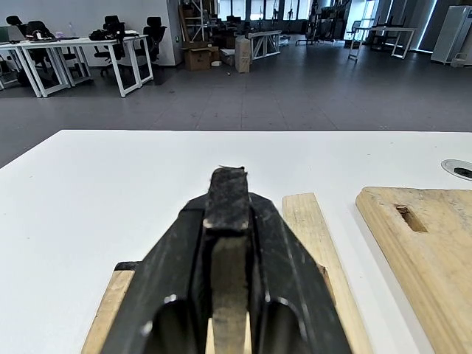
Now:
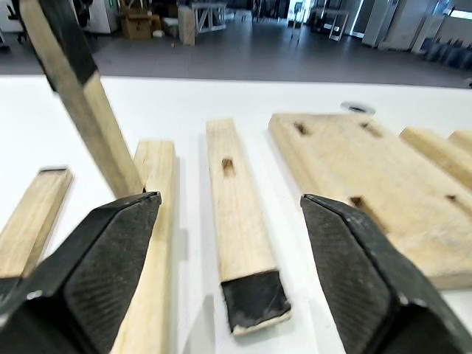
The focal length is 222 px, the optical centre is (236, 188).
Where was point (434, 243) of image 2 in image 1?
out of view
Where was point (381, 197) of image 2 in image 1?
out of view
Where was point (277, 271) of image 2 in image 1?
out of view
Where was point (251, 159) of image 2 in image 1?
[342, 255]
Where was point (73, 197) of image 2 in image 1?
hidden
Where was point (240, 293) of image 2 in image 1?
out of view
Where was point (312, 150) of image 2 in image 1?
[434, 259]
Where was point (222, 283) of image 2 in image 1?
out of view
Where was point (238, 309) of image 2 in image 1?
out of view
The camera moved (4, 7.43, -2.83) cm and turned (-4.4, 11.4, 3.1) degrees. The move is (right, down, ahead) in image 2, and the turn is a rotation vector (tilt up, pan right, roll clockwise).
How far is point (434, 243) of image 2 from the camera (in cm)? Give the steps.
In image 1: out of view, so can't triangulate
Estimated depth ≈ 15.4 cm
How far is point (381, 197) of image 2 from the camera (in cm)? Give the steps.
In image 1: out of view, so can't triangulate
Estimated depth ≈ 18.6 cm
